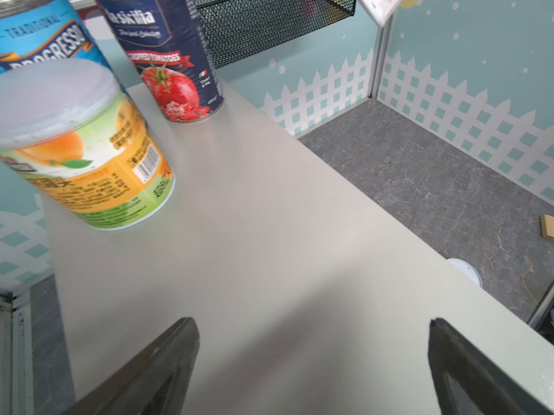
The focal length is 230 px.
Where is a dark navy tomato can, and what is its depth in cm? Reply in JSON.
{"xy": [159, 32], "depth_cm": 19.0}
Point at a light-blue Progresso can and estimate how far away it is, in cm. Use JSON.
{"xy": [43, 33], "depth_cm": 15.2}
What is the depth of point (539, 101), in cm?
55.7
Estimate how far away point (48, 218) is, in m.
0.19
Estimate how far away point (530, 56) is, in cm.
53.3
